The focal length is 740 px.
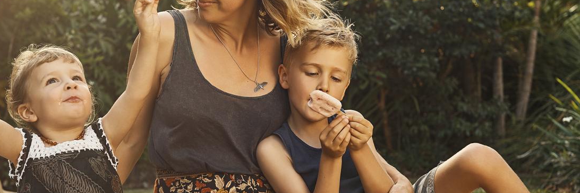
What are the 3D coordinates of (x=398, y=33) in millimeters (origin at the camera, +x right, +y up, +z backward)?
(1109, 647, -7648)

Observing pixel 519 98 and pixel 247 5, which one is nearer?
pixel 247 5

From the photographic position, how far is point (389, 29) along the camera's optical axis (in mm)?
7620

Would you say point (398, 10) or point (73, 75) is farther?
point (398, 10)

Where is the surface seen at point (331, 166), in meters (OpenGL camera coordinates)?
(0.14, -0.23, -2.44)

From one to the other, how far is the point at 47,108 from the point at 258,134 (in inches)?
29.9

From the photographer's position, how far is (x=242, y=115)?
2.76m

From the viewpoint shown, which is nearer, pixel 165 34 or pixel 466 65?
pixel 165 34

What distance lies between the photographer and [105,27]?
26.0 feet

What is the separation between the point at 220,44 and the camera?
2911mm

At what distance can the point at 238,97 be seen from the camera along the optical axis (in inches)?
109

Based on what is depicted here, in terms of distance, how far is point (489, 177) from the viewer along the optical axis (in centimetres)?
253

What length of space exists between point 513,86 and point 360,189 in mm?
7009

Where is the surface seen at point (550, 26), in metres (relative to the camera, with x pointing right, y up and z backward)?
(3.17, 0.85, -9.15)

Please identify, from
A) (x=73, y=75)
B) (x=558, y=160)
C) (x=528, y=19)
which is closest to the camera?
(x=73, y=75)

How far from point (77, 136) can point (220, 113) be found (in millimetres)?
523

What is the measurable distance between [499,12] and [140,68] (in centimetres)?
580

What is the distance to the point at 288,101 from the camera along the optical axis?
290 cm

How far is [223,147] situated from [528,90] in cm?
659

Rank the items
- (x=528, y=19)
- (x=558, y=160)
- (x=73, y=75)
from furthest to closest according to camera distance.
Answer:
(x=528, y=19) > (x=558, y=160) > (x=73, y=75)

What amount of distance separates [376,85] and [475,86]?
51.8 inches

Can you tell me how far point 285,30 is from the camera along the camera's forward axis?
111 inches

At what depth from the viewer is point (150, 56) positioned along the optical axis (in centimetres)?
267
